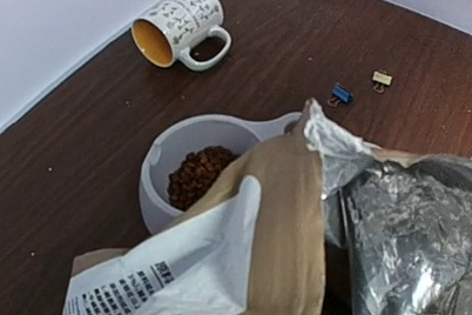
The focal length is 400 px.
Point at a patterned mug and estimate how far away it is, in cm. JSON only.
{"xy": [179, 22], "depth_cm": 51.9}
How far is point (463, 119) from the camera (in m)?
0.436
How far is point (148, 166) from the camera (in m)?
0.414
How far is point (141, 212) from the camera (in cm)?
44.2
